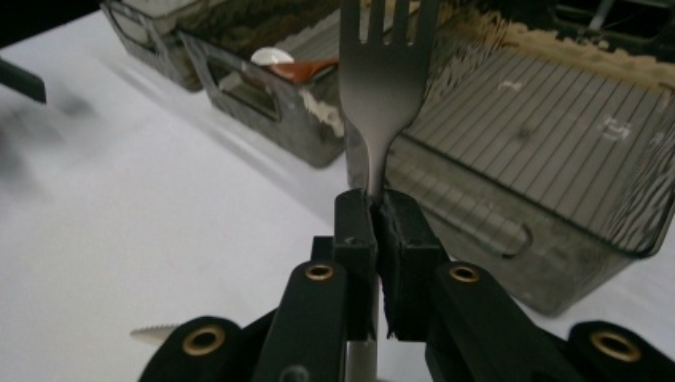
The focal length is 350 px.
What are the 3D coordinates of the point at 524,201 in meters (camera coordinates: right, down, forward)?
(0.077, 0.004, 0.142)

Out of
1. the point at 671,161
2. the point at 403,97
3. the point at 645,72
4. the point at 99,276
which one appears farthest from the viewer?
the point at 645,72

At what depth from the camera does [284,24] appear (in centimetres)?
37.5

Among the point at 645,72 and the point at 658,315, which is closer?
the point at 658,315

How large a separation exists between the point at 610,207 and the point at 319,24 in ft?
1.104

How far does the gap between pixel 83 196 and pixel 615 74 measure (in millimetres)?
463

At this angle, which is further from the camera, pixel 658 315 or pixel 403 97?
pixel 658 315

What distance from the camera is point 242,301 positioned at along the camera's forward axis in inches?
8.12

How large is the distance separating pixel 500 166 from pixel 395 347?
0.153 metres

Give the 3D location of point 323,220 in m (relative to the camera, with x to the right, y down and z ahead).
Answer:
(-0.009, 0.020, 0.237)

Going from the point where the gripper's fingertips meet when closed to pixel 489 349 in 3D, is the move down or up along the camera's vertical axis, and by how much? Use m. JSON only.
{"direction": "down", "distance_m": 0.017}

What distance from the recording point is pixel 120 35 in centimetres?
38.6

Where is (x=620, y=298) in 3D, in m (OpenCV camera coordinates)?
(0.154, 0.059, 0.187)

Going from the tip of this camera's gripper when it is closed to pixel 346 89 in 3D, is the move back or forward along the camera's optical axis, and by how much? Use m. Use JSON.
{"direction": "back", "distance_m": 0.019}

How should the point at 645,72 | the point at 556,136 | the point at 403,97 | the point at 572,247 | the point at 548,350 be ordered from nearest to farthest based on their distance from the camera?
the point at 548,350
the point at 403,97
the point at 572,247
the point at 556,136
the point at 645,72

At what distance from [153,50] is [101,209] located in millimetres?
179

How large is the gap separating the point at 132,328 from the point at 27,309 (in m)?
0.076

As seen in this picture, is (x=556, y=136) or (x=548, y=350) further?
(x=556, y=136)

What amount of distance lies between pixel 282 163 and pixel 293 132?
3.2 cm

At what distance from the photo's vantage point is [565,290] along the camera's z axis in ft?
0.522

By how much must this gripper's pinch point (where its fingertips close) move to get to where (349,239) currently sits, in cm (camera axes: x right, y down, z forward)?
(-0.6, 0.4, -3.5)

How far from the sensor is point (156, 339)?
197 millimetres

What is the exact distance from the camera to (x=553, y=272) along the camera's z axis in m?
0.157

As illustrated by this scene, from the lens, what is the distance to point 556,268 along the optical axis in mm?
154

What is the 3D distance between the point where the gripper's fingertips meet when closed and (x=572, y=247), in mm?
93

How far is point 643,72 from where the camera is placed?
29.4 centimetres

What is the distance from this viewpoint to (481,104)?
298 millimetres
